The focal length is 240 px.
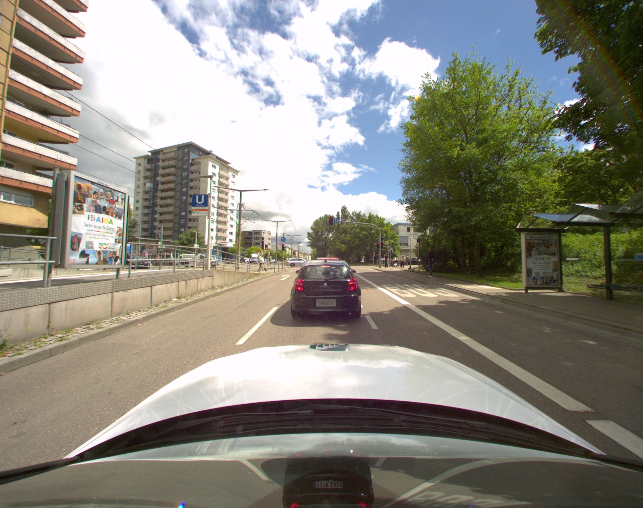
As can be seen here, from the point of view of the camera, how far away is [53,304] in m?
4.30

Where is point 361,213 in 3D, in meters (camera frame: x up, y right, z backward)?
(11.56, 10.41, -71.58)

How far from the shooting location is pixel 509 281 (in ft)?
39.6

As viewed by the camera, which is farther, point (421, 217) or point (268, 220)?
point (268, 220)

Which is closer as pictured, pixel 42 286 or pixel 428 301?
pixel 42 286

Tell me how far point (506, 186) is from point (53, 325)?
19.3m

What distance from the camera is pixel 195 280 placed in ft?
29.2

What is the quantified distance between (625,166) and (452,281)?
730 cm

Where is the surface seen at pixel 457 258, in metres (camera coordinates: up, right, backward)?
(-0.50, 11.14, -20.41)

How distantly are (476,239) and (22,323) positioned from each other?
18727 mm

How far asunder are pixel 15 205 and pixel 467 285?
114ft

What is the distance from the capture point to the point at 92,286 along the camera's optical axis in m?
5.03

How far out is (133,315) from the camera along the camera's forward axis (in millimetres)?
5651

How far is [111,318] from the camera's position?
5.40 m

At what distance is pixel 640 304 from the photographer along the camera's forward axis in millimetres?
6614

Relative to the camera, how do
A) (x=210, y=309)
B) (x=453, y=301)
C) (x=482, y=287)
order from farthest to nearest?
1. (x=482, y=287)
2. (x=453, y=301)
3. (x=210, y=309)

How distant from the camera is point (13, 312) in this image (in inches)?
147

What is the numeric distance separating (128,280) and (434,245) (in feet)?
66.8

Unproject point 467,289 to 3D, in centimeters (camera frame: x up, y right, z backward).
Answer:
(-145, 562, -954)

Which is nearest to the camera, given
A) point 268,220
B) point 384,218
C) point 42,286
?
point 42,286

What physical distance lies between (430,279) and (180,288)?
1231cm

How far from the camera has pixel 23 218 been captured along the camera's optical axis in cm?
2115
